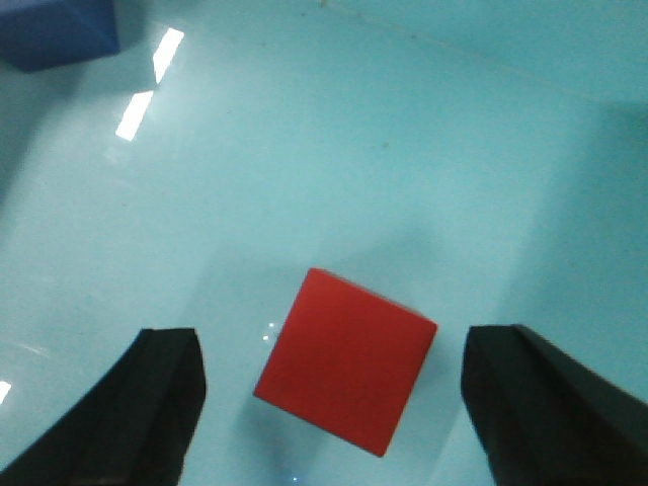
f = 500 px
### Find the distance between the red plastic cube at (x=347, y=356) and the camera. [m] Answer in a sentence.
The camera is separated from the red plastic cube at (x=347, y=356) by 0.12m.

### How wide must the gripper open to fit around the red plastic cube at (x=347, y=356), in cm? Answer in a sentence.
Side to side, the width of the red plastic cube at (x=347, y=356) is about 3cm.

